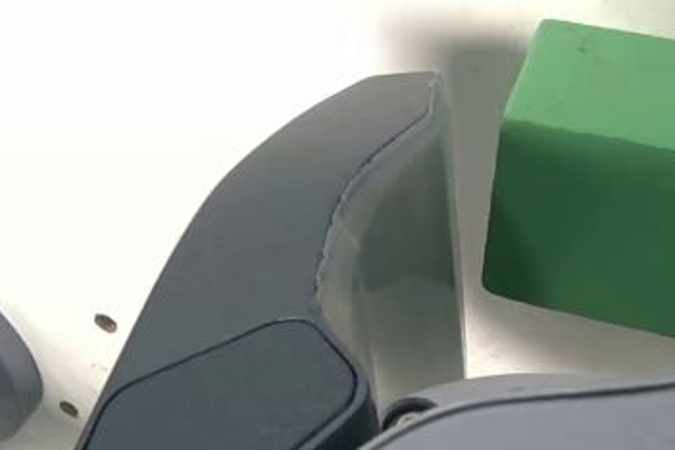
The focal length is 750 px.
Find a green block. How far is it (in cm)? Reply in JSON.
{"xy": [625, 137], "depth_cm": 11.7}
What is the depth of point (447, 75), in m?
0.167
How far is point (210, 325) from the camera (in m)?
0.077
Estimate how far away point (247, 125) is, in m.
0.191
